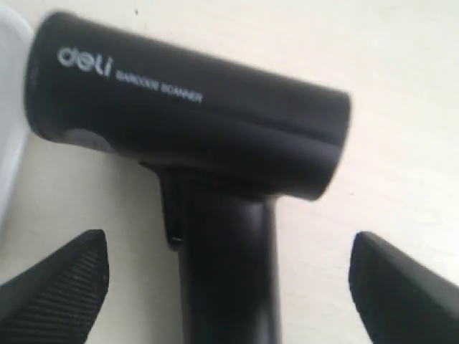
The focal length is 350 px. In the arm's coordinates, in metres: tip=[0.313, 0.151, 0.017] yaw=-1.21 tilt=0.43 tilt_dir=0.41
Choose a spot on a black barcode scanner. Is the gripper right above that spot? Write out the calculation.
Black barcode scanner: at (201, 122)
Where the gripper would land: (232, 254)
Error right in the picture ≈ -0.010 m
Error up in the picture ≈ 0.043 m
Picture right, in the arm's axes = (cos(yaw), sin(yaw)) = (cos(-1.21), sin(-1.21)) = (0.353, -0.936)
Picture up, in the arm's axes = (-sin(yaw), cos(yaw)) = (0.936, 0.353)
Move = error right · picture right + error up · picture up = -0.010 · (0.353, -0.936) + 0.043 · (0.936, 0.353) = (0.037, 0.025) m
New position = tip + move = (0.313, 0.151) + (0.037, 0.025) = (0.350, 0.176) m
Length of the move = √(0.037² + 0.025²) = 0.045 m
Lined up (within 0.02 m)? 0.045 ≥ 0.02, so no
